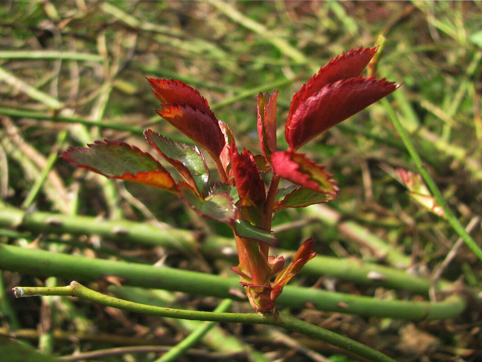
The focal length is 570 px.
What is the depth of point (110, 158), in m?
0.11
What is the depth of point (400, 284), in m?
0.19
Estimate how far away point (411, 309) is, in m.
0.18
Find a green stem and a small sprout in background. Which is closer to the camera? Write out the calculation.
Green stem: pixel (44, 171), depth ≈ 20.3 cm
Small sprout in background: pixel (419, 191), depth ≈ 16.2 cm
Comparison: 16.2 < 20.3
Answer: small sprout in background
